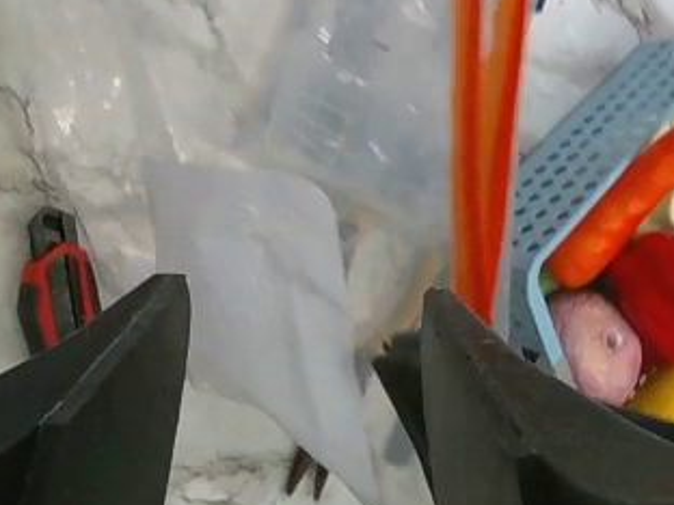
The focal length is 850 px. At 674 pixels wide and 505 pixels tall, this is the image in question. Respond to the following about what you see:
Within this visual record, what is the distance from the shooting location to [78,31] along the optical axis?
0.360 m

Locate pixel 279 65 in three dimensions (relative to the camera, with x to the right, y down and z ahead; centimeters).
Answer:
(-2.9, -9.5, 42.5)

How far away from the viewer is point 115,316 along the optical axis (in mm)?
121

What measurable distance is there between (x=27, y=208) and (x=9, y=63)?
6.1 cm

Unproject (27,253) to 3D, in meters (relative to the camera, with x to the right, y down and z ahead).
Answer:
(-0.132, 0.000, 0.360)

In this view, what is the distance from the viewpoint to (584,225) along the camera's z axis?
0.494 meters

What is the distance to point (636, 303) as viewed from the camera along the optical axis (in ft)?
1.646

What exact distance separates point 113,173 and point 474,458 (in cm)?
31.5

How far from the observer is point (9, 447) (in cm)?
7.5

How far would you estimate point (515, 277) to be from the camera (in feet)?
1.511

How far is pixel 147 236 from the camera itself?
39.4cm

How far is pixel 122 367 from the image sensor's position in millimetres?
104

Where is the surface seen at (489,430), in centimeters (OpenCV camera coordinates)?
(1.5, 1.8, 8.6)

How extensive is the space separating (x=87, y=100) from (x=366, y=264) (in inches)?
7.36

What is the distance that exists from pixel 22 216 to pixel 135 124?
65 millimetres

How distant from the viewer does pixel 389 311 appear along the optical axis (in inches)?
19.80
